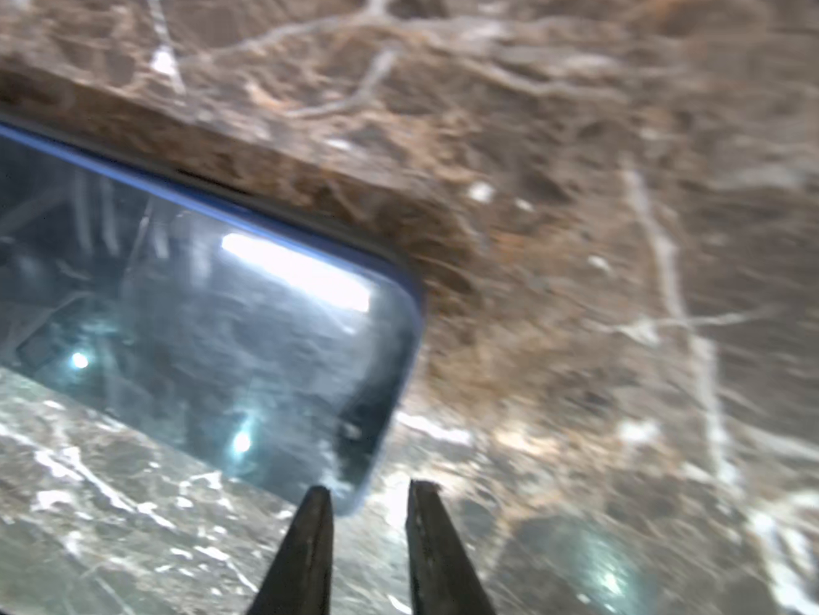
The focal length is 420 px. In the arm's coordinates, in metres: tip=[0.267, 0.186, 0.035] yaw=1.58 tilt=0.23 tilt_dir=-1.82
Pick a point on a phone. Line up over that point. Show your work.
Phone: pixel (221, 317)
Where the gripper would land: (374, 473)
Gap right in the image ≈ -0.037 m
Gap up in the image ≈ 0.036 m
Image right, in the arm's axes = (cos(yaw), sin(yaw)) = (cos(1.58), sin(1.58)) = (-0.009, 1.000)
Image up, in the arm's axes = (-sin(yaw), cos(yaw)) = (-1.000, -0.009)
Move = gap right · image right + gap up · image up = -0.037 · (-0.009, 1.000) + 0.036 · (-1.000, -0.009) = (-0.036, -0.037) m
Goal = tip + move = (0.267, 0.186) + (-0.036, -0.037) = (0.231, 0.149) m
Distance to move = √((-0.036)² + (-0.037)²) = 0.052 m
Lined up before the move (within 0.02 m)? 0.052 ≥ 0.02, so no
